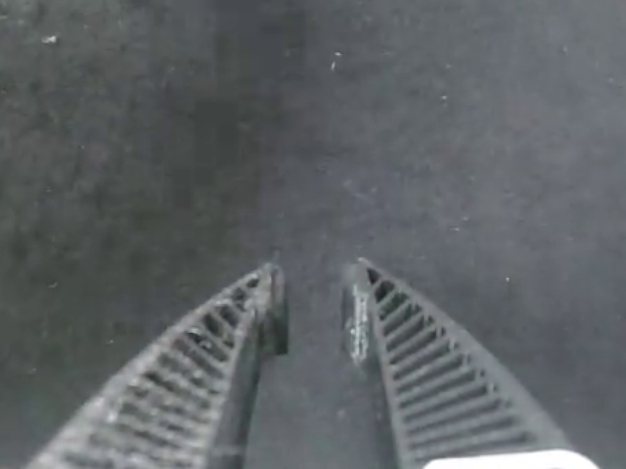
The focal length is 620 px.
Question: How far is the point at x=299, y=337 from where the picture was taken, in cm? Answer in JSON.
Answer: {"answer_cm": 18.4}

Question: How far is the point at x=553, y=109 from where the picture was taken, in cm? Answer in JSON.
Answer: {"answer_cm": 20.8}

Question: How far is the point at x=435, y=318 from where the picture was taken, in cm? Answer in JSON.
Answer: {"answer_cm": 11.2}

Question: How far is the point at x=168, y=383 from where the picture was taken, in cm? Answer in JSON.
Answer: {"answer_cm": 10.1}

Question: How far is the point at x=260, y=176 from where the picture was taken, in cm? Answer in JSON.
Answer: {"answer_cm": 19.7}

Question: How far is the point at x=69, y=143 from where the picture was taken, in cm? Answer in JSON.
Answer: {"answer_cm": 19.8}

